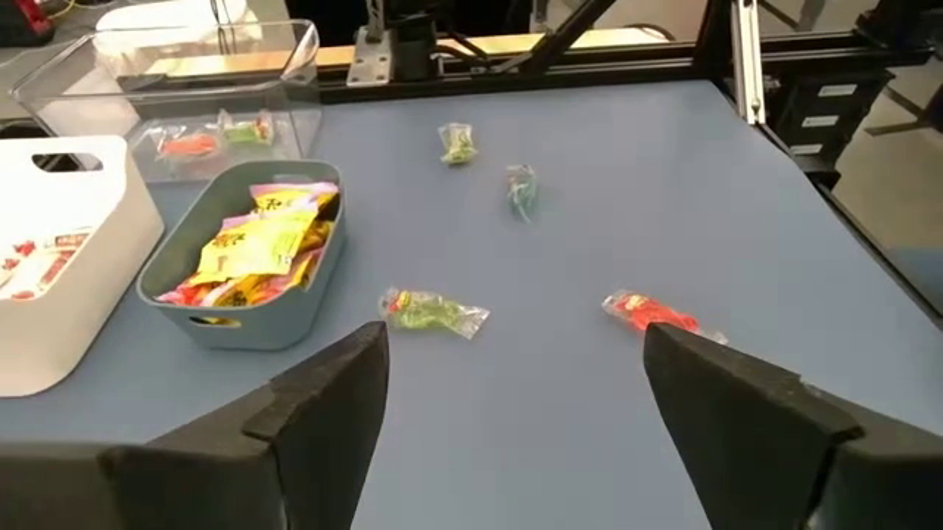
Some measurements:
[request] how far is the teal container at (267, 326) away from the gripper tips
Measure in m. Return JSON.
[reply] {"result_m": 0.242}
